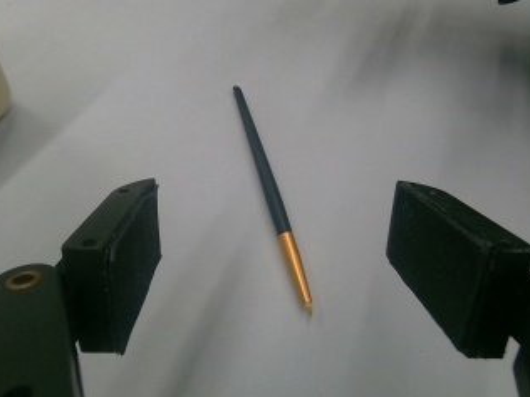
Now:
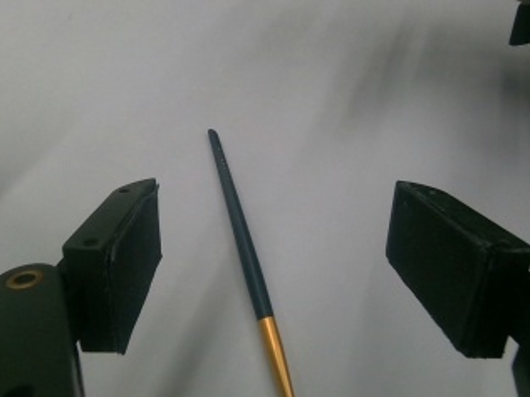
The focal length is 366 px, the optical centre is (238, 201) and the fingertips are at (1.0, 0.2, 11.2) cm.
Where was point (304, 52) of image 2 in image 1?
[317, 26]
